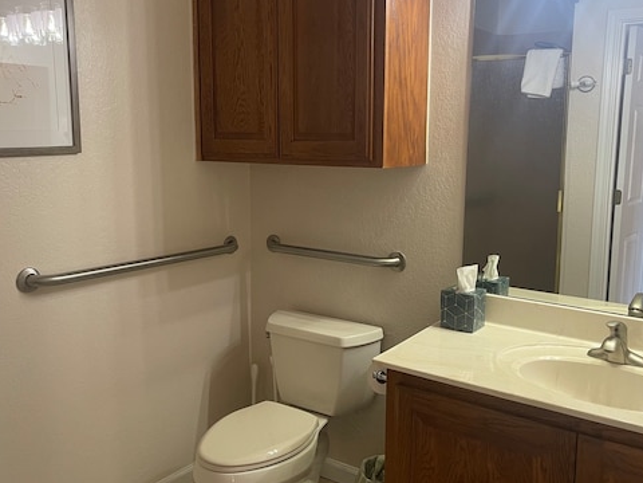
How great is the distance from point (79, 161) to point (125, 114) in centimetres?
25

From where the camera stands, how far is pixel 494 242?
2071mm

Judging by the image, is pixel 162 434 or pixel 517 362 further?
pixel 162 434

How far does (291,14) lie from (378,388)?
1.27 metres

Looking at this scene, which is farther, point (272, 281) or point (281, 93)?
point (272, 281)

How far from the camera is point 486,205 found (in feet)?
6.78

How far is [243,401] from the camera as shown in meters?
2.82

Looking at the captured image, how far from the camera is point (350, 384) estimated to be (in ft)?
7.52

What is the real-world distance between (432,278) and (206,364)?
103 cm

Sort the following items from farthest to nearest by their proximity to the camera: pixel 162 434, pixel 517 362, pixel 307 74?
1. pixel 162 434
2. pixel 307 74
3. pixel 517 362

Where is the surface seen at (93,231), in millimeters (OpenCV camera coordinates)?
(-781, -35, 2094)

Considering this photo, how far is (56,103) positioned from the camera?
6.33 ft

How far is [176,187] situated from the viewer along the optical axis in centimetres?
237

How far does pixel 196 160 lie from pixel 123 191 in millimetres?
357

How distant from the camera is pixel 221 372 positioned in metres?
2.68

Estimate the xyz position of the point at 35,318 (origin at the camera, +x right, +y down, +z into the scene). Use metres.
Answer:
(-0.91, 0.25, 1.96)

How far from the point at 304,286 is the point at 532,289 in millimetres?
933

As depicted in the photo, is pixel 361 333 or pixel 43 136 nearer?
pixel 43 136

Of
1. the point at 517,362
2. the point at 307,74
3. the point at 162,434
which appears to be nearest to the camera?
the point at 517,362

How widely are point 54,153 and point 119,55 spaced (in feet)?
1.40

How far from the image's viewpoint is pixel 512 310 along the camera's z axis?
6.67 feet

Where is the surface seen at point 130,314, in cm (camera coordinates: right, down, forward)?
(-70, 27, 225)

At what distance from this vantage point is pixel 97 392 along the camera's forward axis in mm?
2177
